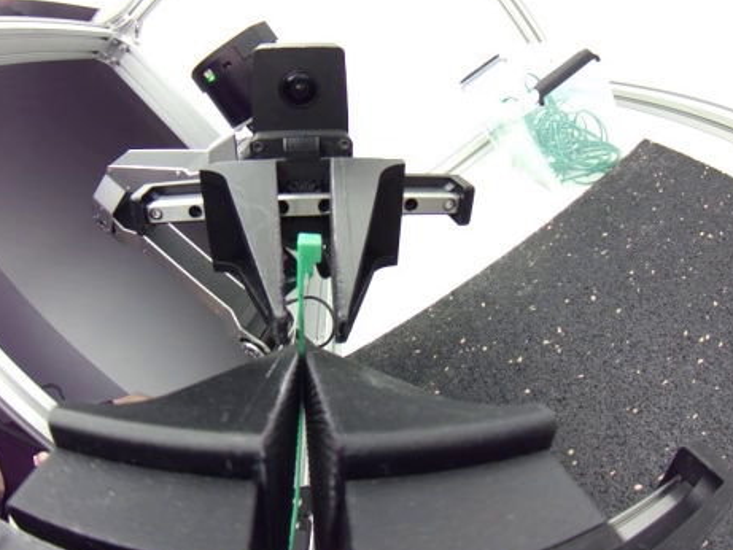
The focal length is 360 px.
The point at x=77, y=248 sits 113.5 cm from the camera.
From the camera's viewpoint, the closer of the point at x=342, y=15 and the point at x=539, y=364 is the point at x=539, y=364.
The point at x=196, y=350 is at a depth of 147.6 cm.
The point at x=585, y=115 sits 37.9 cm from the camera.
